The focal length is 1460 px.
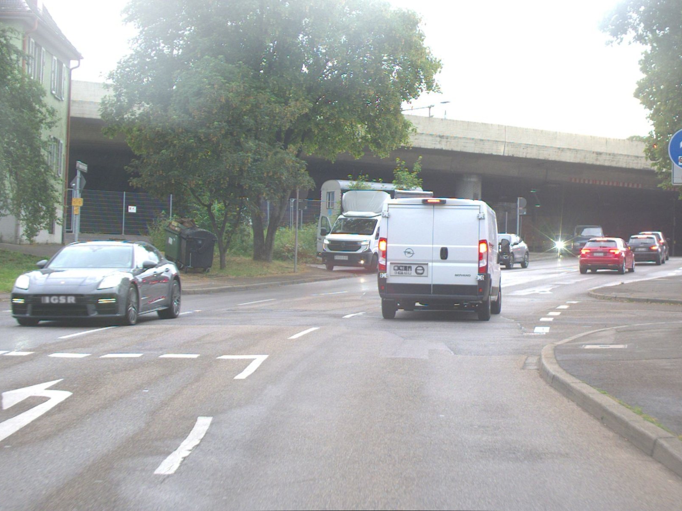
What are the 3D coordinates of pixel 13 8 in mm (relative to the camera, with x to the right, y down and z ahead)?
(-10790, -8089, 48210)

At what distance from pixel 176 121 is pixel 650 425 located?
38.4 metres

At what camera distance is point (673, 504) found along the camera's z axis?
8583mm

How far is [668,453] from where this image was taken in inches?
390

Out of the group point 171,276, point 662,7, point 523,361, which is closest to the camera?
point 523,361

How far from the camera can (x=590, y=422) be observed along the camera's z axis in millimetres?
12376

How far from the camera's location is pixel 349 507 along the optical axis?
8.58 meters

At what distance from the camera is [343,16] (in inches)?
2002

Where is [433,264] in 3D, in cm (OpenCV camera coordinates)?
(165, 16, 2612)

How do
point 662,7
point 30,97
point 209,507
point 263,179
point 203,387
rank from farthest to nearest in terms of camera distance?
point 263,179
point 30,97
point 662,7
point 203,387
point 209,507

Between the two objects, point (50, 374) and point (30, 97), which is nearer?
point (50, 374)

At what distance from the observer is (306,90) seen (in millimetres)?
50833

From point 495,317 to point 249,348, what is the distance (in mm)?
7729

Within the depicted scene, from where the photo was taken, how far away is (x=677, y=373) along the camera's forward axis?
616 inches

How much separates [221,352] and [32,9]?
104 ft

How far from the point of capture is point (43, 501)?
28.5ft

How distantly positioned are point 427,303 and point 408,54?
2446 centimetres

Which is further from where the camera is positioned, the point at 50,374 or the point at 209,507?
the point at 50,374

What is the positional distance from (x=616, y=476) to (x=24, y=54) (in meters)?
34.2

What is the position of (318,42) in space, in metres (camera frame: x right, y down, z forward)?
(-0.87, -8.15, 56.33)

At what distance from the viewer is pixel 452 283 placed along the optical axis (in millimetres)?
26036

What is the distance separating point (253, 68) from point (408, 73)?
20.6 feet

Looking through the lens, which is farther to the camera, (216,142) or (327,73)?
(327,73)
